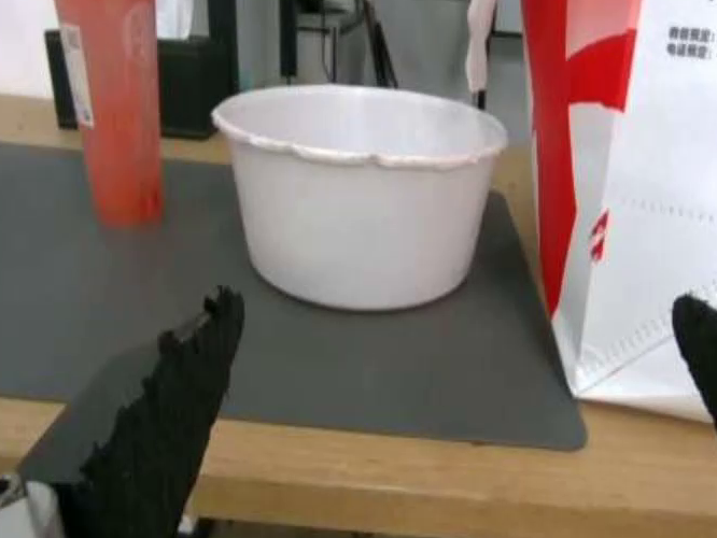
1. The spot at pixel column 419, row 308 vs the spot at pixel column 427, row 388: is the first one farther from the camera? Reply YES or NO.
YES
2. Check whether the distance from the camera to the white plastic bowl at column 362, row 192 is below 0.2 m. Reply YES or NO.
NO
3. What distance is the spot at pixel column 650, row 527 from the camera at? Answer in a sentence.
The camera's distance to the spot at pixel column 650, row 527 comes out to 0.25 m.
4. The white plastic bowl at column 362, row 192 to the spot at pixel column 650, row 527, how far? Answer in a sentence.
Measured in 3D, the distance from the white plastic bowl at column 362, row 192 to the spot at pixel column 650, row 527 is 0.23 m.
5. In this image, which is closer: the spot at pixel column 366, row 249 or the spot at pixel column 423, row 510? Answer in a sentence.
Of the spot at pixel column 366, row 249 and the spot at pixel column 423, row 510, the lower depth value goes to the spot at pixel column 423, row 510.
6. what depth is the spot at pixel column 479, row 180 at
Answer in a sentence.
In this image, the depth of the spot at pixel column 479, row 180 is roughly 0.38 m.
7. Say the depth of the spot at pixel column 562, row 211. Answer in a sentence.
The spot at pixel column 562, row 211 sits 0.31 m from the camera.
